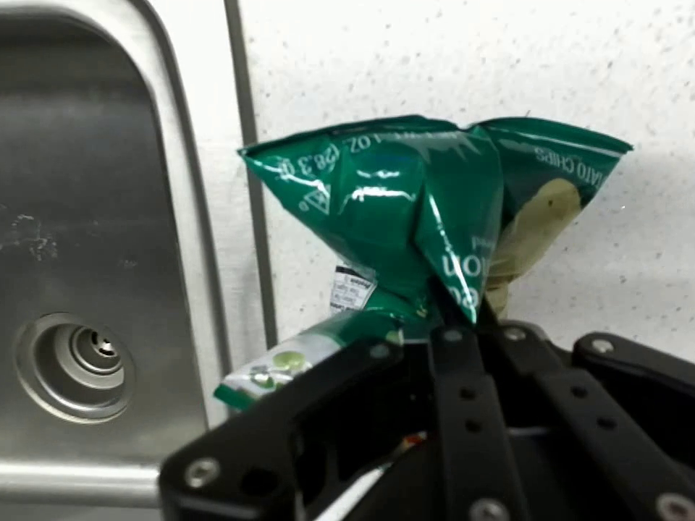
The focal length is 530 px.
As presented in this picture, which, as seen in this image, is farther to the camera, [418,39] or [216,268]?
[216,268]

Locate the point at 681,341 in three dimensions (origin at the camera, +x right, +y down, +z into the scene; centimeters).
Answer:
(18.0, 4.4, 28.2)

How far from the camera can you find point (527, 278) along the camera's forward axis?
27.8 centimetres

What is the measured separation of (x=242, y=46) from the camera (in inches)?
9.78

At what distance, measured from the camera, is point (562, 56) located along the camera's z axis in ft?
0.776

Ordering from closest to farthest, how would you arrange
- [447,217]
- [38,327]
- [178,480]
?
1. [178,480]
2. [447,217]
3. [38,327]

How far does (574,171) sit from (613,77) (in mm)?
115

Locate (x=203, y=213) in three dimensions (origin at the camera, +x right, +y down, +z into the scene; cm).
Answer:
(-7.6, -2.5, 28.1)

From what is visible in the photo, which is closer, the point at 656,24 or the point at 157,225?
the point at 656,24

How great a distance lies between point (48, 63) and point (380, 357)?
15.12 inches

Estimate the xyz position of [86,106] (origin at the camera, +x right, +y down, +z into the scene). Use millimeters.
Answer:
(-193, -114, 394)

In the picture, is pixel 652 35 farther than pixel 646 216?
No

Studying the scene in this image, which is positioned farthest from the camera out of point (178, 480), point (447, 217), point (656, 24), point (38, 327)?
point (38, 327)

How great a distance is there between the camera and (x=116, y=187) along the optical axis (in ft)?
1.366

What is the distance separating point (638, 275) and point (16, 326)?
1.640 ft

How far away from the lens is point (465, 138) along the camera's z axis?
14.9 cm

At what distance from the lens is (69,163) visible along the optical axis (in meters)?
0.414

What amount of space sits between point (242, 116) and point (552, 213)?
16.3cm

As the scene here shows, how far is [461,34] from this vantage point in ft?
0.778

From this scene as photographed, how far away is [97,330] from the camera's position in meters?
0.478

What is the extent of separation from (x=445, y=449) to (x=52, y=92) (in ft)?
1.368

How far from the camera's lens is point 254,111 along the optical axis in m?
0.259

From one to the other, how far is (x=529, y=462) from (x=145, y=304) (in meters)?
0.419
